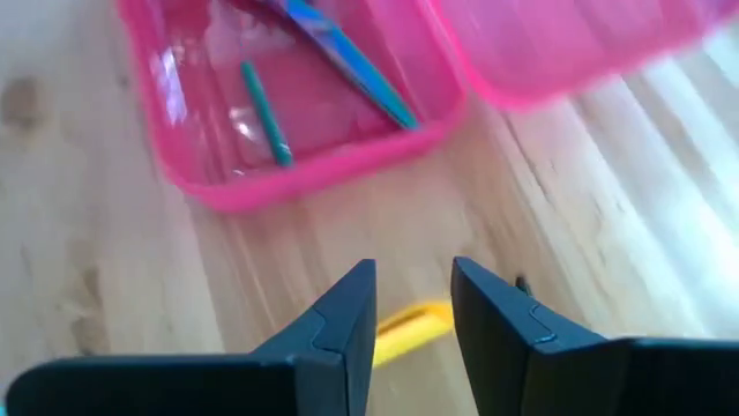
Along the camera's viewing axis, the surface at (569, 97) is 23 cm out.
The distance separating the pen at (265, 112) and the yellow pencil at (407, 329) is roughly 13 cm.
The yellow pencil at (407, 329) has a depth from the camera of 17 cm.
Of the surface at (572, 69) and the surface at (31, 298), the shallower in depth is the surface at (31, 298).
The vector from the surface at (31, 298) to the surface at (480, 215) has a length of 21 cm.
